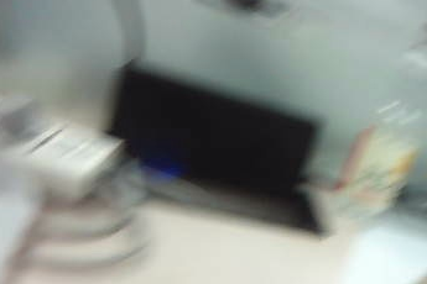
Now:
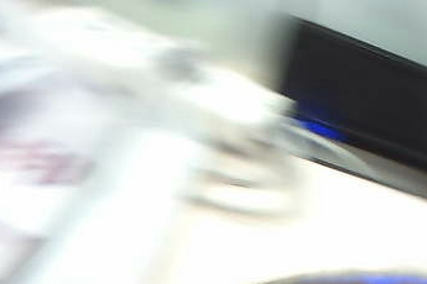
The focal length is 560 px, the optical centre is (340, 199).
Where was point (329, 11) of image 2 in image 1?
[167, 59]
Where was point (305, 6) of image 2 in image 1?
[142, 55]
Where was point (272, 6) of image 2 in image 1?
[108, 56]
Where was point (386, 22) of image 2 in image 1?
[225, 68]
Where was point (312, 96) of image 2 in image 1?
[155, 140]
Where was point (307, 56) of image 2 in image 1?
[148, 103]
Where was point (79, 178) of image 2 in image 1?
out of view
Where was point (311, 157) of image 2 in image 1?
[160, 202]
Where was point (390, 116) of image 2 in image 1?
[238, 155]
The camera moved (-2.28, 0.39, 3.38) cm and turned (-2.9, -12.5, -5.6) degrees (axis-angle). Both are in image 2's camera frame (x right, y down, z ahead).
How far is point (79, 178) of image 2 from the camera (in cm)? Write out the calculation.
In image 1: out of view, so can't triangulate
Depth by eye ≈ 33.4 cm
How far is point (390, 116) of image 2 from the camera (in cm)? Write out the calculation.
In image 1: (238, 155)
Lens distortion: small
Without the rotation = (238, 155) rotated by (2.9, 12.5, 5.6) degrees = (367, 123)
Disparity in x = 367 − 390 = -23 px
Pixels from centre = 367 − 340 = 27 px
Depth = (focal length × move right − pixels from centre × move ahead) / disparity = (560 × (-2.28) − 27 × 3.38) / (-23) = (-1276.8 − 91.26) / (-23) = -1368.06 / (-23) = 59.5 cm
